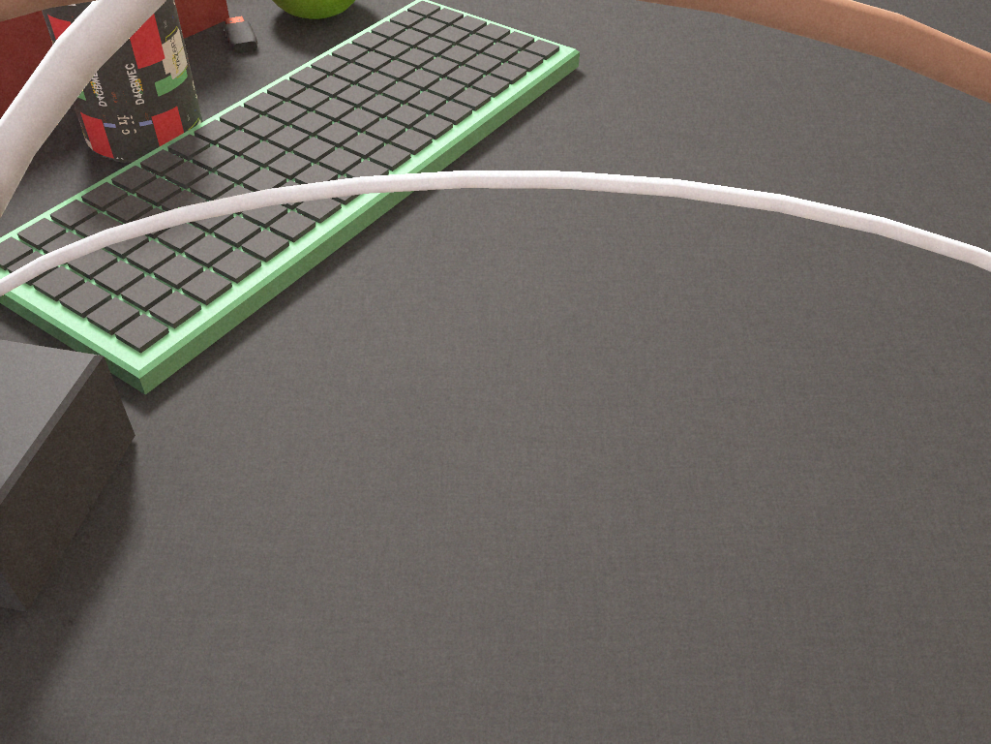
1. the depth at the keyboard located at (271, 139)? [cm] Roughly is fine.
52
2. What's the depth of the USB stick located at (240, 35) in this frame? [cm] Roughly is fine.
63
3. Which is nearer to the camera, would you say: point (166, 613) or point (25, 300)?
point (166, 613)
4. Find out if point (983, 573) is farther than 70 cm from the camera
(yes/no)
No
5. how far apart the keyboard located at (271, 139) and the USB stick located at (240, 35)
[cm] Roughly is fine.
15
